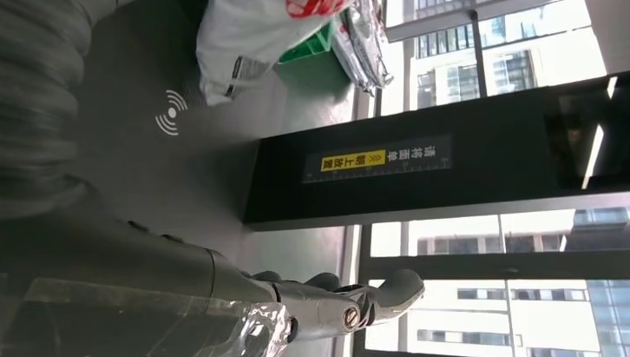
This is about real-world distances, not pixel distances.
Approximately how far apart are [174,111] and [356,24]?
634 mm

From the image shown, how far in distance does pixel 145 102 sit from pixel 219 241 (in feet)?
0.645

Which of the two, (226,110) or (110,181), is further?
(226,110)

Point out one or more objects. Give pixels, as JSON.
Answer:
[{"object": "parcel", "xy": [254, 27]}]

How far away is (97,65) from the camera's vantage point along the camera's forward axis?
0.372 meters

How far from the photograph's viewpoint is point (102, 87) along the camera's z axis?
37.4 centimetres

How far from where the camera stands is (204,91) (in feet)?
1.626

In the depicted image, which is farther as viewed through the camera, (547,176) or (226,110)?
(226,110)

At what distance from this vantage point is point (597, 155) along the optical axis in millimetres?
366

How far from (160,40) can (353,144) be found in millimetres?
273

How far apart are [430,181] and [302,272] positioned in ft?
1.199

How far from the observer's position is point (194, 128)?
1.584 feet

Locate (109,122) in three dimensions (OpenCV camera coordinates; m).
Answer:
(-0.204, -0.055, 0.377)

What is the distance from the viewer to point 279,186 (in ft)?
1.782

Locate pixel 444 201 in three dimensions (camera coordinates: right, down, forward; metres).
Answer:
(0.147, 0.026, 0.419)

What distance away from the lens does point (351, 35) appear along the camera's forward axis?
0.957 metres

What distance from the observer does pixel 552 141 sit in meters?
0.392
